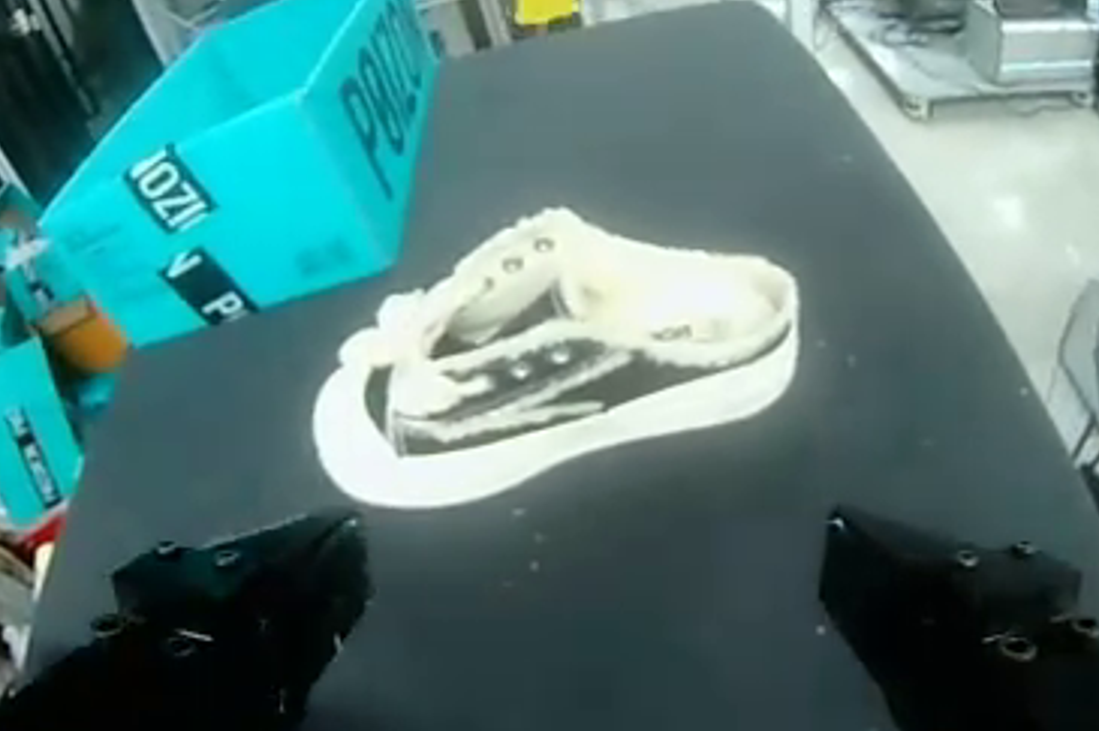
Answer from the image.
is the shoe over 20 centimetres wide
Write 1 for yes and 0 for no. 0
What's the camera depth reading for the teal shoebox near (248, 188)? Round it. Around 39 centimetres
